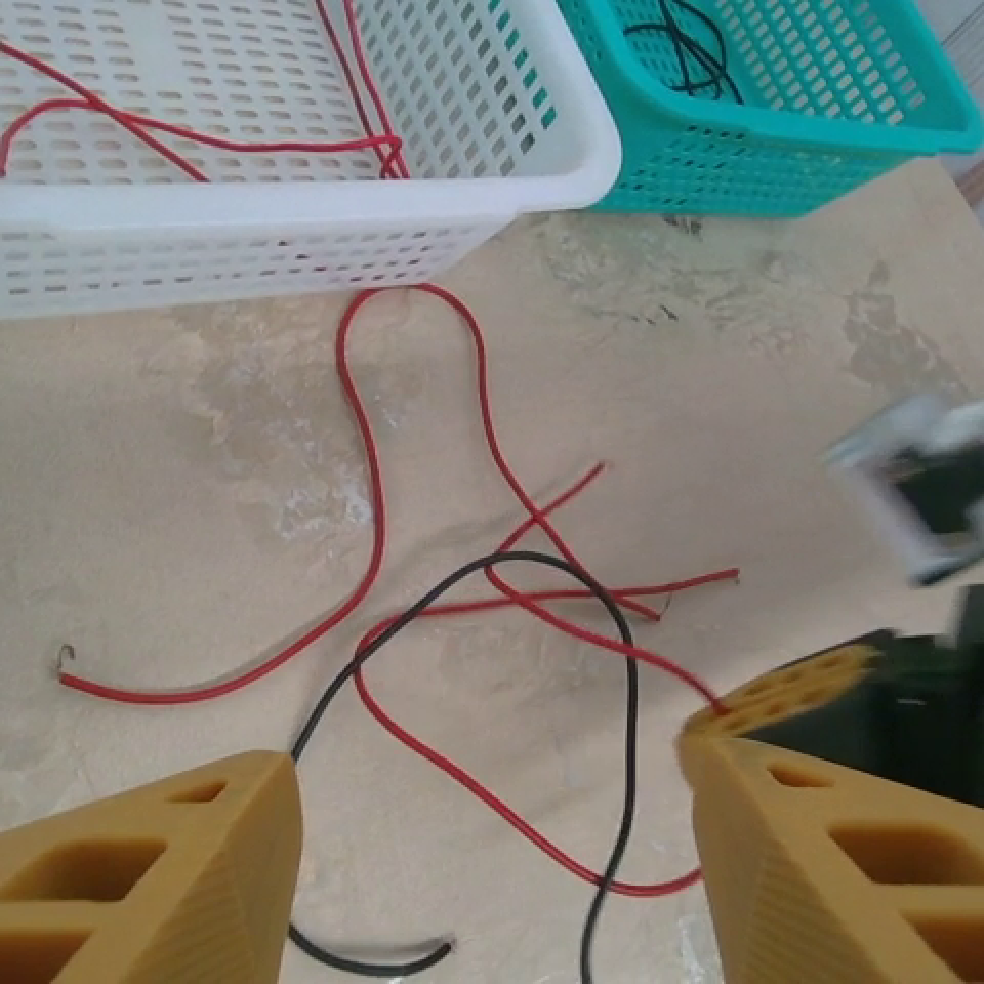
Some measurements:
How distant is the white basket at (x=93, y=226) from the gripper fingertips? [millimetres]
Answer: 181 millimeters.
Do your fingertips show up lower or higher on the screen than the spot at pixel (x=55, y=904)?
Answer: Higher.
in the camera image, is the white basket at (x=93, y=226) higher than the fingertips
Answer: Yes.
